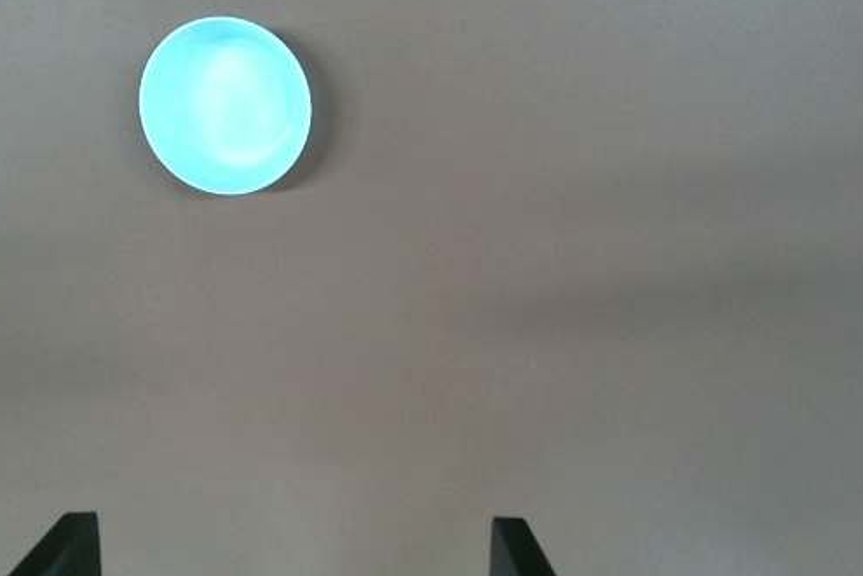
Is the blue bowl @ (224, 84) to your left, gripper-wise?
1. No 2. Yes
2
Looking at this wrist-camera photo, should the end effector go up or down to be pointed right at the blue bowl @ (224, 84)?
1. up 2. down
1
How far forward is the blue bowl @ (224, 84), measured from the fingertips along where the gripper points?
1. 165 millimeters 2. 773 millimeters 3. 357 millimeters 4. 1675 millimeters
3
